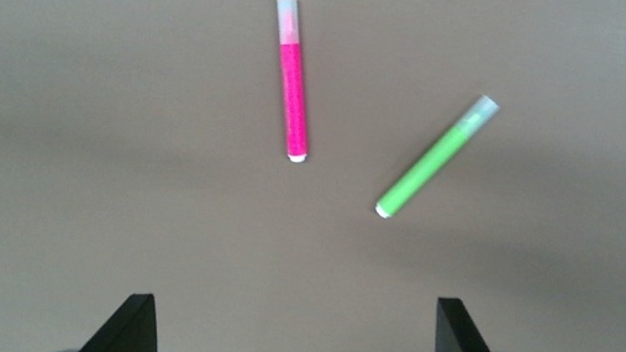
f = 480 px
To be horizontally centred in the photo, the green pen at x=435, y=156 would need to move left.
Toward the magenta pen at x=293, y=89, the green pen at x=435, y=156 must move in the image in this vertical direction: up.
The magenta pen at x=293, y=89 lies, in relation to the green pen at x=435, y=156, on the left side of it in the image.
